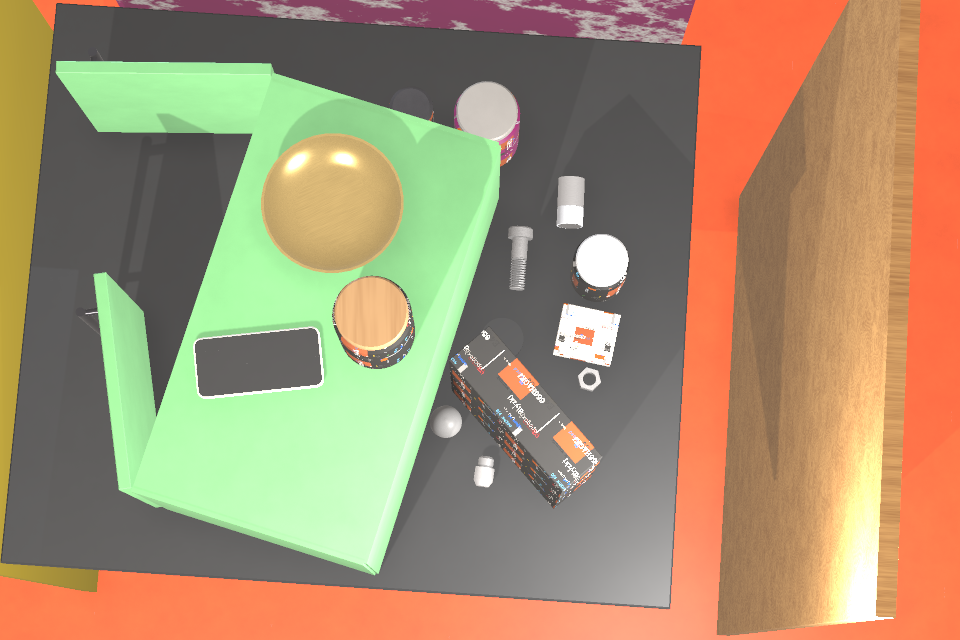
Along the camera's viewing axis, the battery at [570, 202] is 2.81 m out.
The distance from the camera to the jar at [599, 267] comes out to 2.71 m.
Judging by eye, pixel [505, 160] is 2.82 m from the camera.
The z-distance from the camera to the bowl at [332, 203] is 2.54 m.
Relative to the camera, the bolt at [519, 255] sits at a depth of 2.80 m.
The vector from the bowl at [332, 203] to pixel [656, 51] has a length of 0.56 m.
